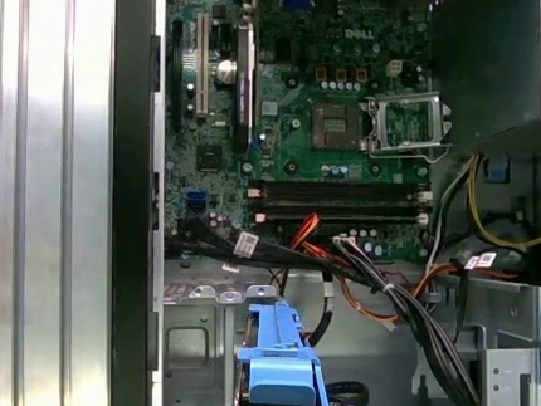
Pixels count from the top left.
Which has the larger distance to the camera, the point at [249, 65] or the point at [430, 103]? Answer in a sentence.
The point at [430, 103] is the more distant one.
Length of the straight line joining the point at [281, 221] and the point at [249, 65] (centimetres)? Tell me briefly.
Straight line: 13.1 cm.
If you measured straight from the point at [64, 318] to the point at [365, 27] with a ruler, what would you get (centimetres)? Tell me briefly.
Close to 36.8 cm.
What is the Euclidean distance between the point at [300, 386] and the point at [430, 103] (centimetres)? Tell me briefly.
Around 36.7 cm.
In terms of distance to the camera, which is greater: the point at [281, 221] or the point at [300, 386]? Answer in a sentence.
The more distant is the point at [281, 221].
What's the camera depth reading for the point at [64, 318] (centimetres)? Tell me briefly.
41.6 cm from the camera.
